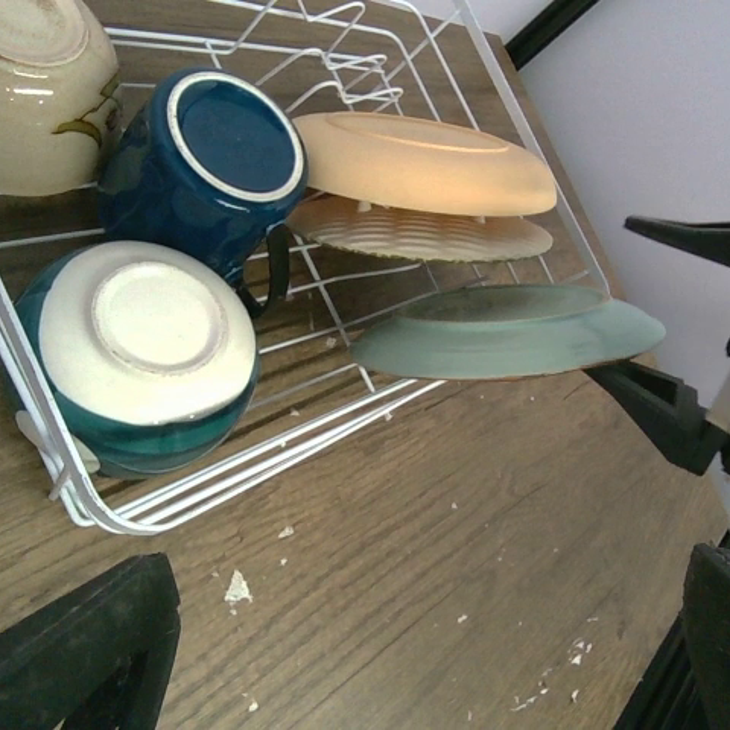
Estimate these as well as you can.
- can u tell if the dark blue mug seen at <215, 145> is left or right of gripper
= left
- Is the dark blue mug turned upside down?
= Yes, the dark blue mug is upside down.
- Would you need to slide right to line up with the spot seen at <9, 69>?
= no
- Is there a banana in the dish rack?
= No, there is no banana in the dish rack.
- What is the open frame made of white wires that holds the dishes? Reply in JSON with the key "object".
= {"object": "dish rack"}
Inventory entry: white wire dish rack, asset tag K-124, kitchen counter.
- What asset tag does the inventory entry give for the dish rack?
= Asset tag K-124
